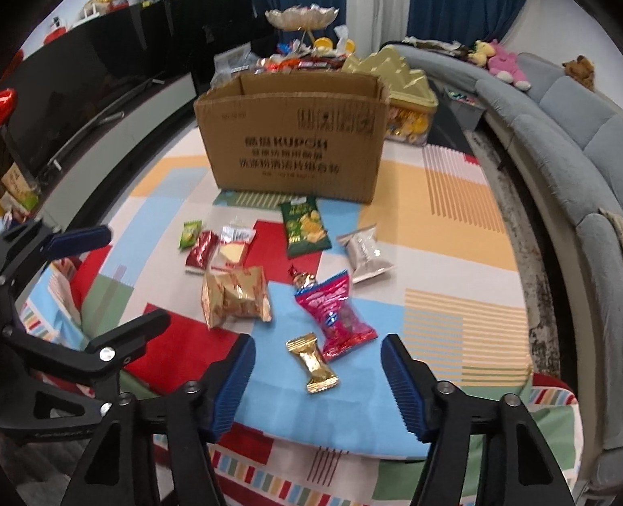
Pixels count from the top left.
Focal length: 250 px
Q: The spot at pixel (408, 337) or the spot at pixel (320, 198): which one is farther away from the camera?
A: the spot at pixel (320, 198)
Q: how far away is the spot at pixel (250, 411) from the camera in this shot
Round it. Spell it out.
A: nineteen centimetres
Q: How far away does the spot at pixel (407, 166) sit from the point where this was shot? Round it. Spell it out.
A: forty centimetres
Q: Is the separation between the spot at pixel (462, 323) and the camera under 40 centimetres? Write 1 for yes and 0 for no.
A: 1
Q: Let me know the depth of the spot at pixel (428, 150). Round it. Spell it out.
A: forty-three centimetres
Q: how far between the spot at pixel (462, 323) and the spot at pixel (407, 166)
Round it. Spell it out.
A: twenty-eight centimetres
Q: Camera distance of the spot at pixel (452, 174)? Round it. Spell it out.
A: thirty-nine centimetres
